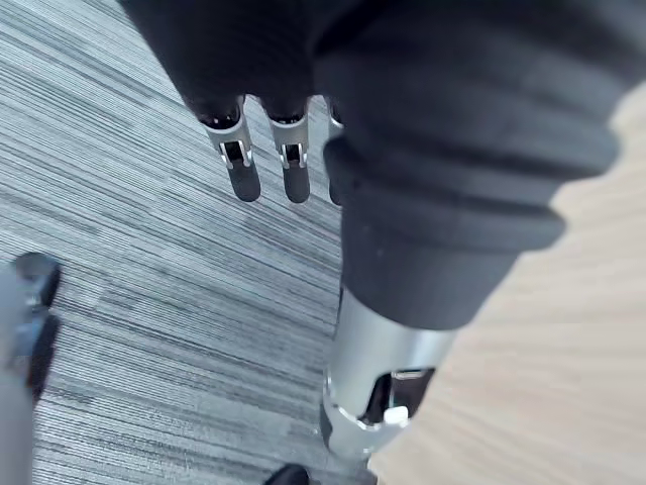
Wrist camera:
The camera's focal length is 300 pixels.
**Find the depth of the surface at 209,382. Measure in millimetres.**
approx. 538 mm

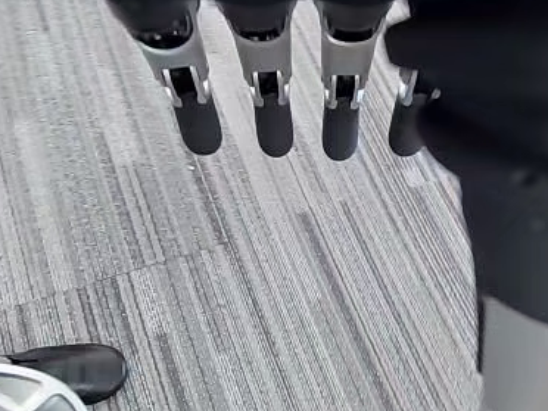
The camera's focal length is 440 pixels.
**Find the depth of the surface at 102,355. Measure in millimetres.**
approx. 533 mm

